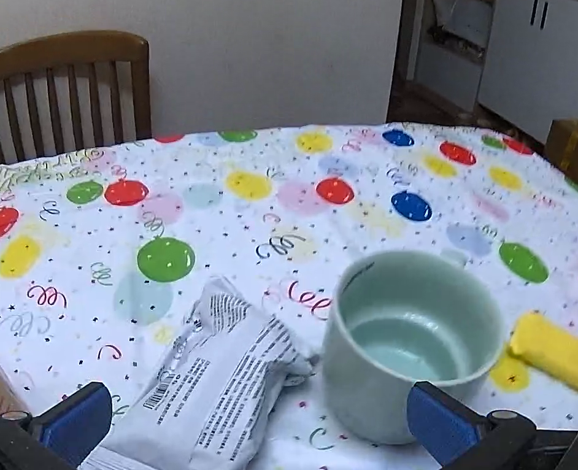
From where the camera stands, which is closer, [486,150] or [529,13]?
[486,150]

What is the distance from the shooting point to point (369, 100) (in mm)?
1347

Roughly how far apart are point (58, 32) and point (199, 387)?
1.02 meters

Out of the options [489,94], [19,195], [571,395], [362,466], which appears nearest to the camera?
[362,466]

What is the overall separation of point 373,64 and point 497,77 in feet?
4.73

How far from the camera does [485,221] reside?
40.9 centimetres

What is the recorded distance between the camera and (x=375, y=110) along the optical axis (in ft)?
4.50

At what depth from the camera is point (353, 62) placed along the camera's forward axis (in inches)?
49.17

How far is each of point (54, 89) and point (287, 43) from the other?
0.60 m

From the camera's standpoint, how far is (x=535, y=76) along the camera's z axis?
2.04 meters

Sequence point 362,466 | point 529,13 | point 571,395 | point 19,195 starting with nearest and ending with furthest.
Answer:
point 362,466 < point 571,395 < point 19,195 < point 529,13

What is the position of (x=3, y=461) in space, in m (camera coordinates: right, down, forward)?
(-0.055, 0.043, 0.068)

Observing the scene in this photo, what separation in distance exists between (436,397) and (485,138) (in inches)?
21.15

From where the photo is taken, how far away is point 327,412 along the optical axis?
241 mm

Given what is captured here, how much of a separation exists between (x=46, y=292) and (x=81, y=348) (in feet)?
0.21

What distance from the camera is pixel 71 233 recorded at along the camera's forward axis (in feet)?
1.16

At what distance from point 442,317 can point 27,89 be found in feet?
3.49

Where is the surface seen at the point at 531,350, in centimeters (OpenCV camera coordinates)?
(16.4, 7.4, 27.1)

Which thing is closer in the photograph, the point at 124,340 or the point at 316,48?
the point at 124,340

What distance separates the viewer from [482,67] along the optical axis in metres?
2.41

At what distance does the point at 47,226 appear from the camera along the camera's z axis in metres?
0.36

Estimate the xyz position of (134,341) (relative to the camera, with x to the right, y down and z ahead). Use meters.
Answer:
(-0.097, 0.066, 0.271)

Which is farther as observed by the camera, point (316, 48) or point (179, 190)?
point (316, 48)
